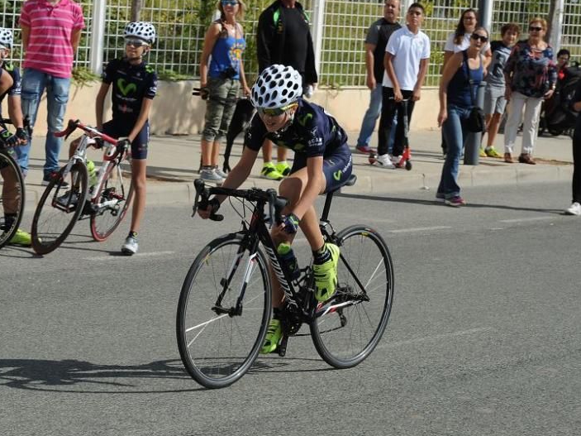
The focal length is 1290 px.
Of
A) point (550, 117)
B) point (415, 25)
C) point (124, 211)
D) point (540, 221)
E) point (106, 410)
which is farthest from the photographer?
point (550, 117)

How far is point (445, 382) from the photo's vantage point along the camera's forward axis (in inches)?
271

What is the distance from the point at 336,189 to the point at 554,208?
308 inches

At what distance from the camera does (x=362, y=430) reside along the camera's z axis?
5.97m

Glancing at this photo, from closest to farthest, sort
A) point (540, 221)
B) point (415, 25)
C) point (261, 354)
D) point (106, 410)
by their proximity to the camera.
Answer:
point (106, 410) → point (261, 354) → point (540, 221) → point (415, 25)

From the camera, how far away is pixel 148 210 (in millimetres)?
12663

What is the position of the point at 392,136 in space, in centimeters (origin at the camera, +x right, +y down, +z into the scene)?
(131, -103, 1650)

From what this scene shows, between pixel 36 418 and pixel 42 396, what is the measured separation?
14.2 inches

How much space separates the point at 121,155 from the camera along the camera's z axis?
10151 millimetres

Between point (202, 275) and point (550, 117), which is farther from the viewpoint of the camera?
point (550, 117)

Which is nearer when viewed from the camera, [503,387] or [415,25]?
[503,387]

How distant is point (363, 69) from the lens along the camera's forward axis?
2126 cm

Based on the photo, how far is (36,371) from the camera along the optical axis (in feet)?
21.8

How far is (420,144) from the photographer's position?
19671 mm

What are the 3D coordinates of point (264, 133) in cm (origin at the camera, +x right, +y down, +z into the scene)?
(-14, -44, 673)

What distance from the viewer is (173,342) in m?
7.44

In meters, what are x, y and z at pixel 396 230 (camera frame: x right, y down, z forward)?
(1.00, 0.12, 12.21)

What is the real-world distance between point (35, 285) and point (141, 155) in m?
1.84

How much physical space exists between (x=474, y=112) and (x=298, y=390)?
324 inches

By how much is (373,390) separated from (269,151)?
8.36 meters

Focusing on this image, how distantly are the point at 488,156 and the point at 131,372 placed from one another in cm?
1241

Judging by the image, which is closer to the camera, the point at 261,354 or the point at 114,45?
the point at 261,354

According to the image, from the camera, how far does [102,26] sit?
58.0ft
